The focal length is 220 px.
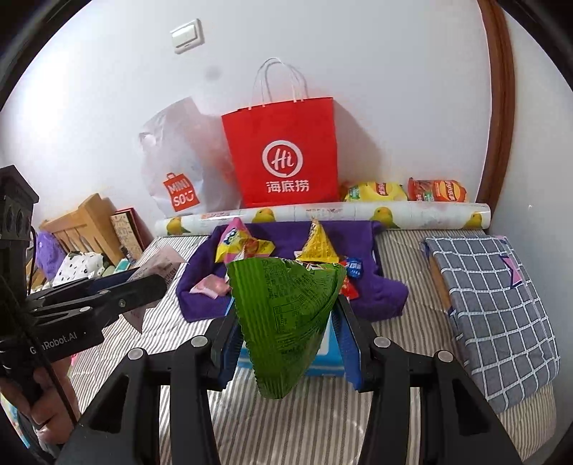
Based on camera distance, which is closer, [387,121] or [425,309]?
[425,309]

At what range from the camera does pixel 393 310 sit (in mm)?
272

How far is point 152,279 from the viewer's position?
12.8 centimetres

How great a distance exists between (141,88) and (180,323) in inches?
25.60

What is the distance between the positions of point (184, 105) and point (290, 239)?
1.256ft

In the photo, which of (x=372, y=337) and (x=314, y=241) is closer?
(x=372, y=337)

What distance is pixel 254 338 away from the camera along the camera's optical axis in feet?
0.25

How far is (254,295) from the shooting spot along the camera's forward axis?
7.5cm

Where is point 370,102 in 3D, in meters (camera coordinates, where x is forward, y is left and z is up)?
(0.414, -0.184, 0.327)

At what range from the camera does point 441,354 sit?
63mm

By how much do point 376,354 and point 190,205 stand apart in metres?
0.53

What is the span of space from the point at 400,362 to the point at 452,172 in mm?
631

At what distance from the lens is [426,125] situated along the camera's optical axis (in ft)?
1.36

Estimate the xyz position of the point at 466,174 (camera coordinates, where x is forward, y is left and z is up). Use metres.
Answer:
(0.464, -0.506, 0.199)

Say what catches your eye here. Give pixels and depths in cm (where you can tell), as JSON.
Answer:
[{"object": "folded checked cloth", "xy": [494, 307]}, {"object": "blue box", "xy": [329, 353], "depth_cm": 21.0}, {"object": "green snack bag", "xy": [285, 314], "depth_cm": 8.0}]

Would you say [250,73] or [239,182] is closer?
[250,73]

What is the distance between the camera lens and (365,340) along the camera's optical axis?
0.08 meters

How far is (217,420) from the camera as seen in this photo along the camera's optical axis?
0.20m
